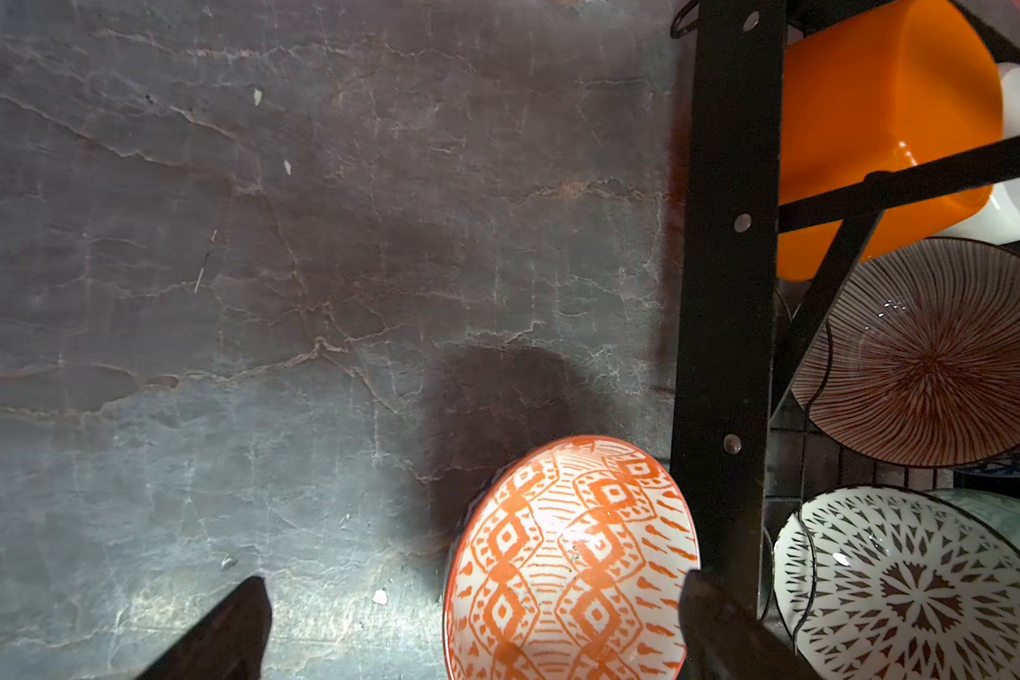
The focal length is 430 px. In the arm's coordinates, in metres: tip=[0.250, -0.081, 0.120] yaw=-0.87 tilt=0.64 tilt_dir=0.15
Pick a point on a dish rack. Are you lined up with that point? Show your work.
Dish rack: pixel (756, 458)
Going straight down, the gripper lands at: (388, 484)
Error right in the picture ≈ 0.140 m
Error up in the picture ≈ 0.013 m
Picture right, in the arm's axes = (cos(yaw), sin(yaw)) = (cos(-0.87), sin(-0.87)) = (0.645, -0.764)
Picture up, in the arm's axes = (-sin(yaw), cos(yaw)) = (0.764, 0.645)
Move = error right * picture right + error up * picture up = 0.140 * (0.645, -0.764) + 0.013 * (0.764, 0.645) = (0.100, -0.099) m
Target = tip + move = (0.250, -0.081) + (0.100, -0.099) = (0.350, -0.180) m
Distance to move = sqrt(0.100^2 + (-0.099)^2) = 0.141 m
Lined up (within 0.02 m)? 0.141 >= 0.02, so no
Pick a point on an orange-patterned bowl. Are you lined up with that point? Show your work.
Orange-patterned bowl: pixel (576, 554)
Going straight down, the gripper lands at: (388, 484)
Error right in the picture ≈ 0.090 m
Error up in the picture ≈ -0.037 m
Picture right, in the arm's axes = (cos(yaw), sin(yaw)) = (cos(-0.87), sin(-0.87)) = (0.645, -0.764)
Picture up, in the arm's axes = (-sin(yaw), cos(yaw)) = (0.764, 0.645)
Move = error right * picture right + error up * picture up = 0.090 * (0.645, -0.764) + (-0.037) * (0.764, 0.645) = (0.030, -0.093) m
Target = tip + move = (0.250, -0.081) + (0.030, -0.093) = (0.280, -0.174) m
Distance to move = sqrt(0.030^2 + (-0.093)^2) = 0.098 m
Lined up (within 0.02 m)? 0.098 >= 0.02, so no
